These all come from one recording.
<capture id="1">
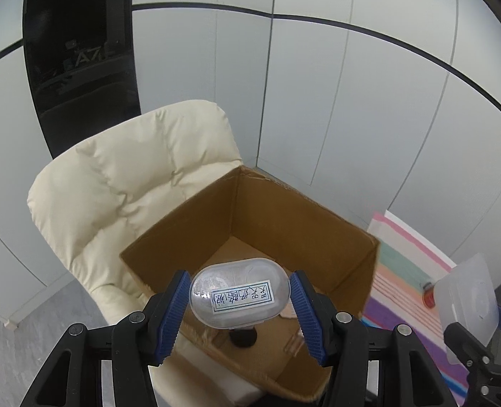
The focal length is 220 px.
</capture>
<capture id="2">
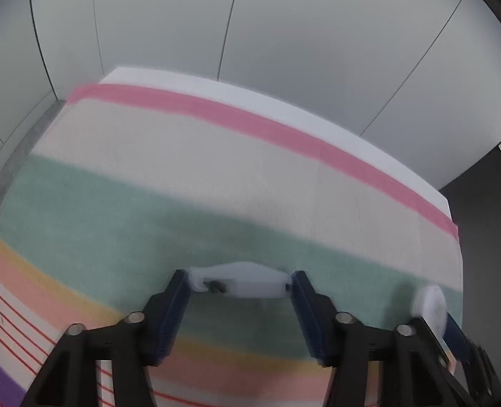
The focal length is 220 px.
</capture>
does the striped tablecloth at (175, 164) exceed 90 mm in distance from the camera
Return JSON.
{"result": true}

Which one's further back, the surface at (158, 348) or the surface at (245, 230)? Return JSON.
{"result": "surface at (245, 230)"}

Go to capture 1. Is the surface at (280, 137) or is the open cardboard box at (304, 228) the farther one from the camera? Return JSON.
{"result": "surface at (280, 137)"}

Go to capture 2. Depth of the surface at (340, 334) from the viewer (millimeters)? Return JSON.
{"result_mm": 67}

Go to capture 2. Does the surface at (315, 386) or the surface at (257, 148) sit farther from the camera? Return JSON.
{"result": "surface at (257, 148)"}

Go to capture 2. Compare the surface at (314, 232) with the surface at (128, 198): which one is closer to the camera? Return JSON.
{"result": "surface at (128, 198)"}

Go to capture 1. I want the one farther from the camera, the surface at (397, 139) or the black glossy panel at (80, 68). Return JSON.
{"result": "surface at (397, 139)"}

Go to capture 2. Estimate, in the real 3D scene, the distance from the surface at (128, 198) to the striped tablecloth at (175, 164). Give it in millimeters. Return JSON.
{"result_mm": 43}

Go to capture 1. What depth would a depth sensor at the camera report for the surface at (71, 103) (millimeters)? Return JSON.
{"result_mm": 475}

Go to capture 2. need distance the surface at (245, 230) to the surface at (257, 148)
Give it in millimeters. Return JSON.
{"result_mm": 73}

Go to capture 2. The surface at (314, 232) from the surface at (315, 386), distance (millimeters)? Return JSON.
{"result_mm": 113}

